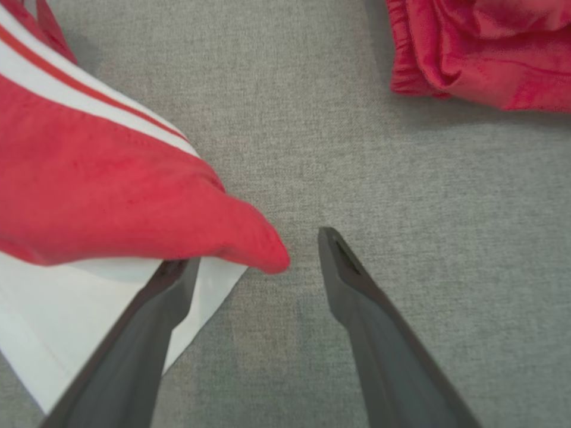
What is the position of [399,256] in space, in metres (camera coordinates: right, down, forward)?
(0.046, 0.017, 0.125)

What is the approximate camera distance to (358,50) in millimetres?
146

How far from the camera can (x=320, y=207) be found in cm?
12.7

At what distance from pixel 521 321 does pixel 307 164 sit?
10.4 cm

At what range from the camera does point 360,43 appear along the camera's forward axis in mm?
147

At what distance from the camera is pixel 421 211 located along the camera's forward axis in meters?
0.129

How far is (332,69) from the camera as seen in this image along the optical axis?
0.143 m

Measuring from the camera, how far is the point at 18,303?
0.368ft

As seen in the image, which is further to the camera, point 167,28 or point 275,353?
point 167,28

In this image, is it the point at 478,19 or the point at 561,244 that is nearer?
the point at 478,19

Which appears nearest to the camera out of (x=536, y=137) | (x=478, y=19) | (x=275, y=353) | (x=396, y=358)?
(x=396, y=358)

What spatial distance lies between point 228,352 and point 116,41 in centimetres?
16.8

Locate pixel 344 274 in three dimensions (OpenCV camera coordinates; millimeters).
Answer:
(17, 18, 87)

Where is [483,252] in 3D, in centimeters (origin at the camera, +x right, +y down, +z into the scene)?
(7.9, 1.5, 12.6)

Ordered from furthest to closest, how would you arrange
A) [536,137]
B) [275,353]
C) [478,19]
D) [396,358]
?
[536,137] > [275,353] > [478,19] > [396,358]

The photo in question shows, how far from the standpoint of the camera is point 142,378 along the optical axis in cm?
6.0

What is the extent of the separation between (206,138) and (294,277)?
7.4 cm

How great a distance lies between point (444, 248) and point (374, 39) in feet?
0.341

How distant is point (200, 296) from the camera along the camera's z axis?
0.386 ft

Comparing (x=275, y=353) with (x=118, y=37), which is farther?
(x=118, y=37)

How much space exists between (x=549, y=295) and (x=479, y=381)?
0.044 metres

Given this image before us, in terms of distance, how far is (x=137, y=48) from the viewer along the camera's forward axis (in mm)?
145

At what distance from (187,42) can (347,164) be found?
4.10 inches
